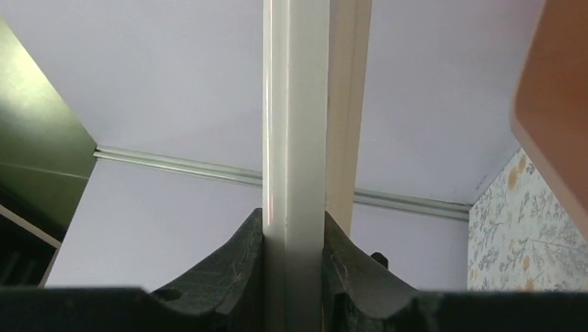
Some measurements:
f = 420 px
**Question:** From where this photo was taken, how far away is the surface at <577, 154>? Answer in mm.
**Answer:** ~255 millimetres.

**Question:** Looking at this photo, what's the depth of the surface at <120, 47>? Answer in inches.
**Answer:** ~28.4 inches.

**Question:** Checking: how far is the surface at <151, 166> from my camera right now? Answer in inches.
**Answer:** ~42.6 inches.

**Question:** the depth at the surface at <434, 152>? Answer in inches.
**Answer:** ~31.0 inches.

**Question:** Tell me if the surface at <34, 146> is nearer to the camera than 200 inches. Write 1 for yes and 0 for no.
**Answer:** 1

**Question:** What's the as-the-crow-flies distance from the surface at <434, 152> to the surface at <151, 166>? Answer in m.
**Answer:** ~0.701 metres.

